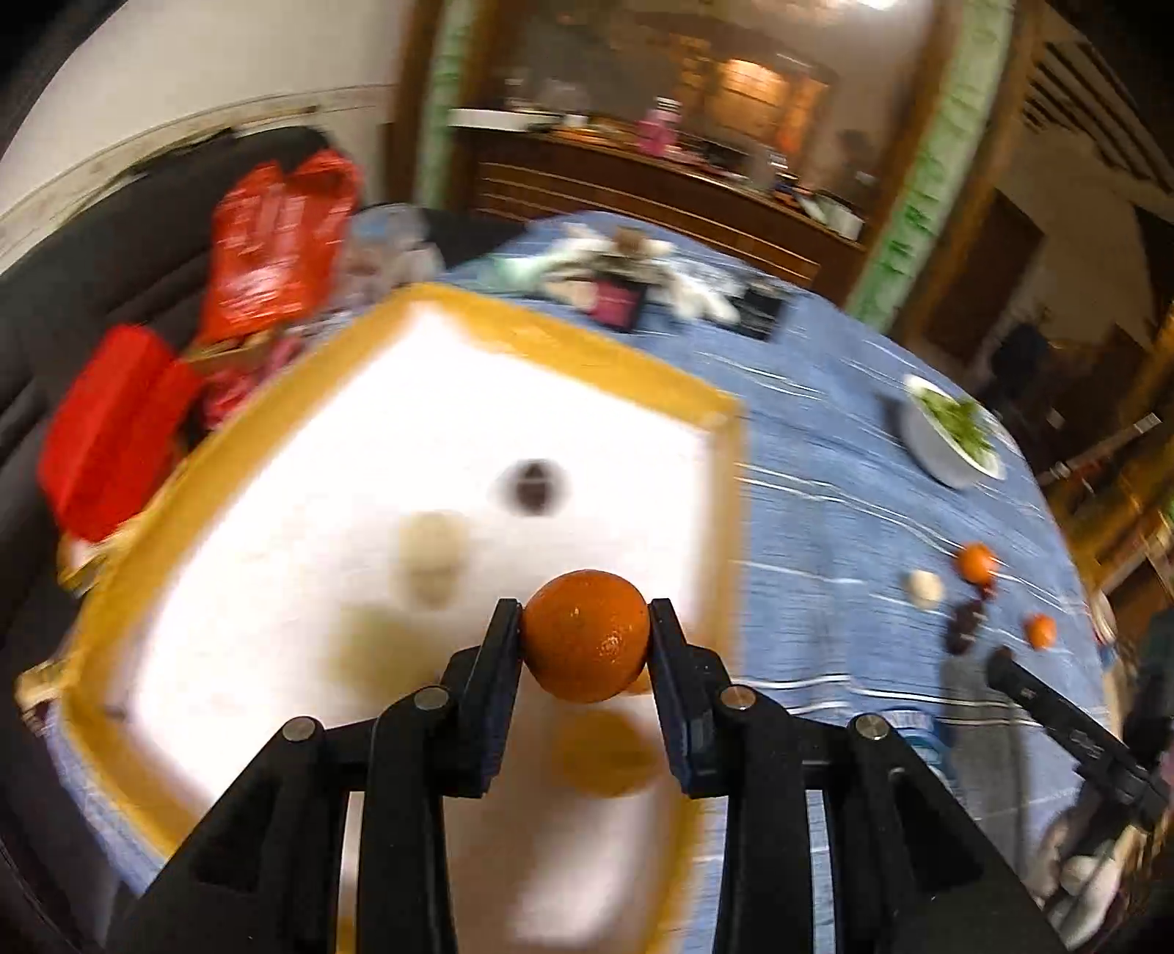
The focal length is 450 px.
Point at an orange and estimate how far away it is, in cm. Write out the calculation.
Location: (585, 627)
Opposite edges: (522, 636), (649, 636)
Size in the image = 649 - 522 = 127 px
True size ≈ 3.0 cm
Distance from the camera = focal length · true size / size in the image = 450 · 3.0 / 127 = 10.6 cm
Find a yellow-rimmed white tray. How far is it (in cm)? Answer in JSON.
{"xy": [254, 604], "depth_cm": 14.8}
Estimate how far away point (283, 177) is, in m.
0.485
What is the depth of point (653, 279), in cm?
34.4
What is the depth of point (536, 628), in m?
0.101
